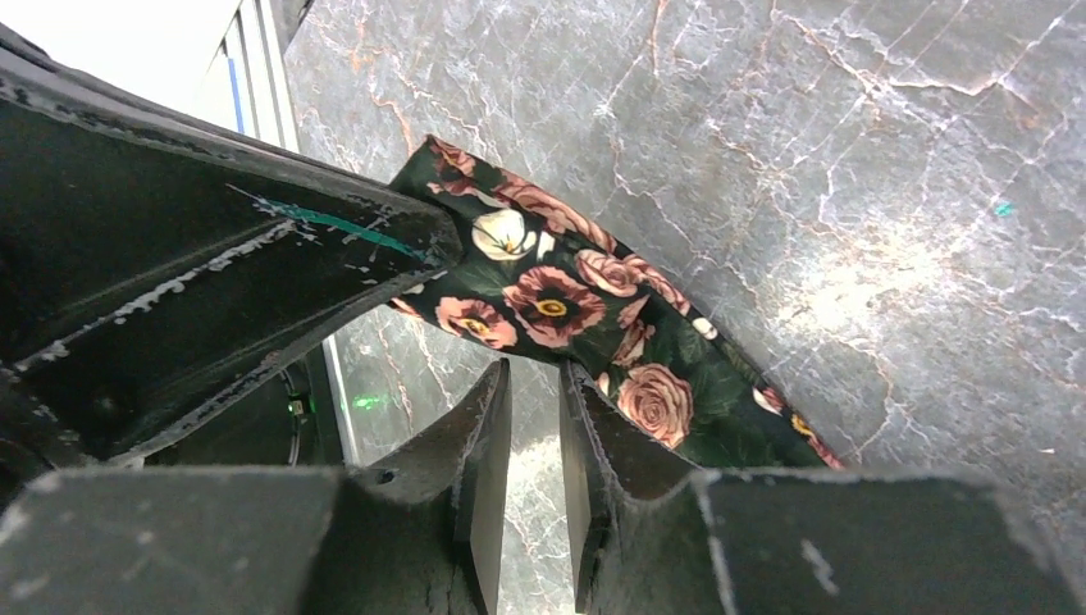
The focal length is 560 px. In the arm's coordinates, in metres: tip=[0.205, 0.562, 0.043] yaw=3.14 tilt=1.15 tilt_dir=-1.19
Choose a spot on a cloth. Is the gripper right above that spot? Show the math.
Cloth: at (552, 295)
Going straight down, the gripper lands at: (600, 371)
Offset right in the picture ≈ 0.016 m (measured parallel to the ground, though from here the point appears left of the landing spot)
Offset up in the picture ≈ 0.018 m
Picture right, in the arm's axes = (cos(yaw), sin(yaw)) = (cos(3.14), sin(3.14)) = (-1.000, 0.002)
Picture up, in the arm's axes = (-sin(yaw), cos(yaw)) = (-0.002, -1.000)
Move = offset right · picture right + offset up · picture up = 0.016 · (-1.000, 0.002) + 0.018 · (-0.002, -1.000) = (-0.016, -0.018) m
Goal = tip + move = (0.205, 0.562) + (-0.016, -0.018) = (0.189, 0.544) m
Length of the move = √((-0.016)² + (-0.018)²) = 0.024 m
Lined up (within 0.02 m)? 0.024 ≥ 0.02, so no
